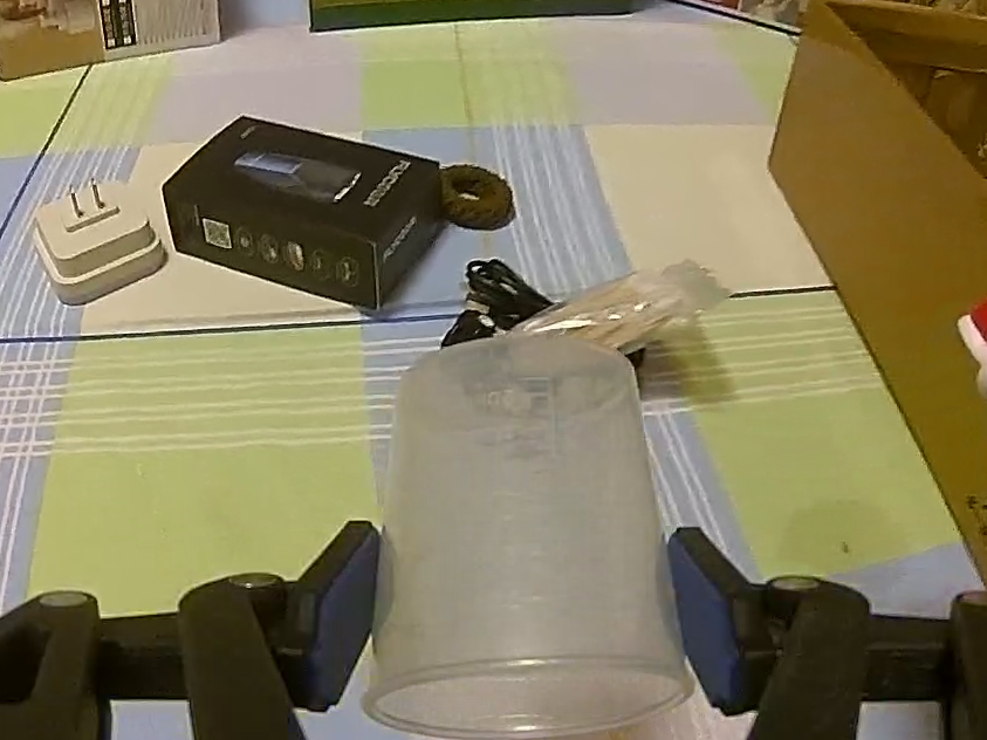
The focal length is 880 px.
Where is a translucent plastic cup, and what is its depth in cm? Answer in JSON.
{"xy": [527, 595], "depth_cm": 13.0}
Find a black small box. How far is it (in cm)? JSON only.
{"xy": [306, 210], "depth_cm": 41.0}
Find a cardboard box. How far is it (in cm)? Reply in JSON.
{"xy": [944, 151], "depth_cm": 35.1}
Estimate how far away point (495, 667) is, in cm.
12.3
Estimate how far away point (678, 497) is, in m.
0.363
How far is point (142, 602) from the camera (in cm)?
30.0
